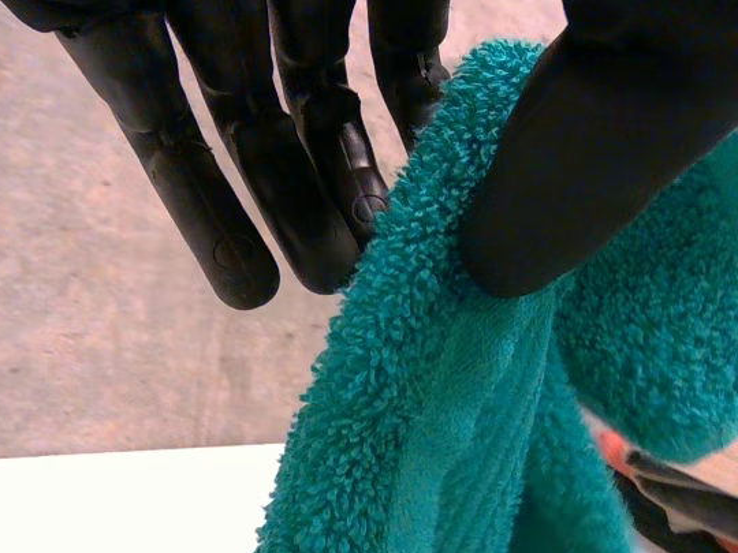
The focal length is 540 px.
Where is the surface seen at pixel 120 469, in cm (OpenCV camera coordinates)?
(-28.0, 21.9, 60.6)

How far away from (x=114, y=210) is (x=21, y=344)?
17.7 cm

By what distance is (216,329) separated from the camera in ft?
2.246

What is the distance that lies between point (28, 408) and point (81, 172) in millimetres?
270

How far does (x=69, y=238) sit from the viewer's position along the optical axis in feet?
1.972

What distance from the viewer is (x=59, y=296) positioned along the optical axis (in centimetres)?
60.4

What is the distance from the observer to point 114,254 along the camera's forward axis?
62.2 centimetres

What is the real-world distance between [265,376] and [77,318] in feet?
0.772

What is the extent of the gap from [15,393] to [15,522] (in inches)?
6.40

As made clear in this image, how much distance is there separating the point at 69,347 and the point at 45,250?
111 millimetres

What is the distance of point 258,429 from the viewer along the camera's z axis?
2.382ft

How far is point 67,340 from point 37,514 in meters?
0.190

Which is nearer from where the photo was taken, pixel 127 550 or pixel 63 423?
pixel 127 550

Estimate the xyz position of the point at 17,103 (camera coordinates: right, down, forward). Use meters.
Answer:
(-0.360, -0.178, 0.568)

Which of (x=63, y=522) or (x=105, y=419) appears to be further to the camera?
(x=105, y=419)

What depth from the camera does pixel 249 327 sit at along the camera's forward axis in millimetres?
703

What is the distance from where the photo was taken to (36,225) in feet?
1.925

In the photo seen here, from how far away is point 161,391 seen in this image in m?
0.664

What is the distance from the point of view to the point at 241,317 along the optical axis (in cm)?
69.6

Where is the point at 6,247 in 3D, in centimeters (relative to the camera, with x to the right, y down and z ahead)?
(-38.1, -3.0, 57.7)
